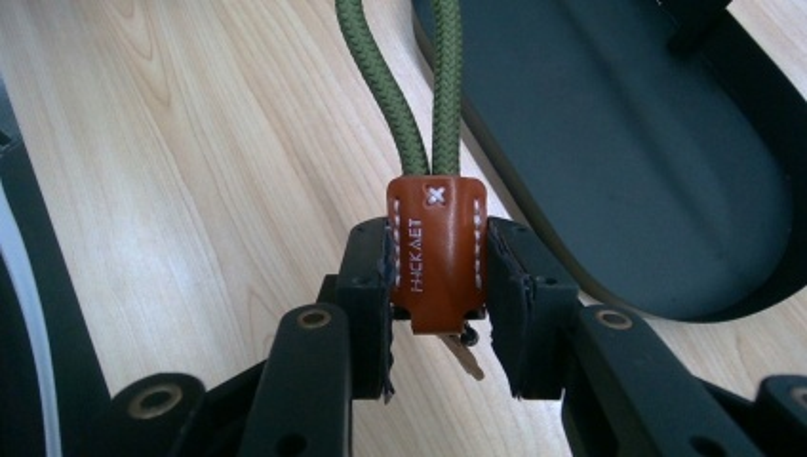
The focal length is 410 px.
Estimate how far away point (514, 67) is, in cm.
26.7
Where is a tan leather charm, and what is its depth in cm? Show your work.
Location: (434, 204)
Endpoints: (436, 176), (436, 334)
Size in pixels = 334 - 176 = 158 px
Physical size ≈ 3.3 cm
Depth = focal length · physical size / size in pixels = 410 · 3.3 / 158 = 8.6 cm
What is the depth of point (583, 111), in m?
0.257
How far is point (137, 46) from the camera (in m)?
0.289
